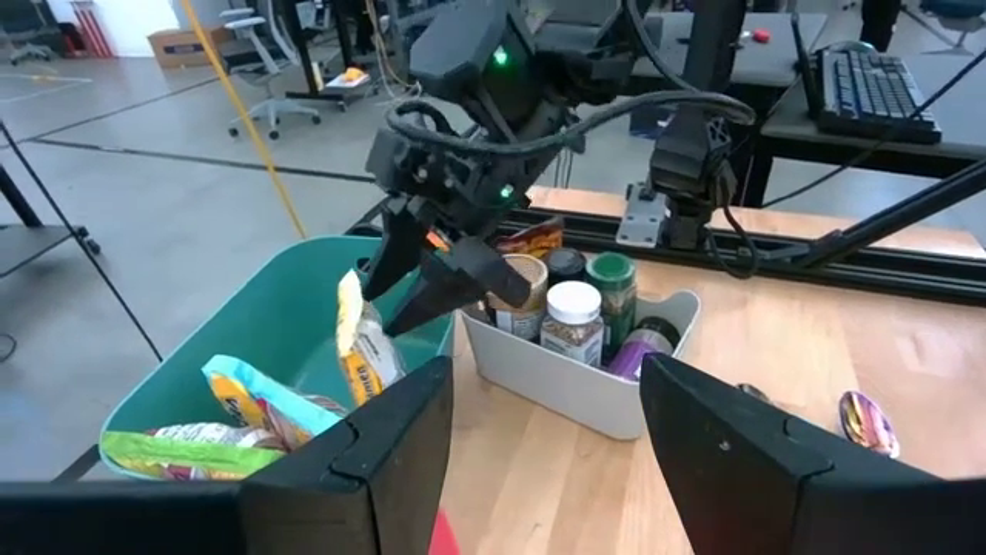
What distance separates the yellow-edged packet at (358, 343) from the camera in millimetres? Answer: 357 mm
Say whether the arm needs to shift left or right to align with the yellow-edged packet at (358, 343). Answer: left
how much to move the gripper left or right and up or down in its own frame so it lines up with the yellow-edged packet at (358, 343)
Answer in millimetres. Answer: left 110 mm and down 107 mm
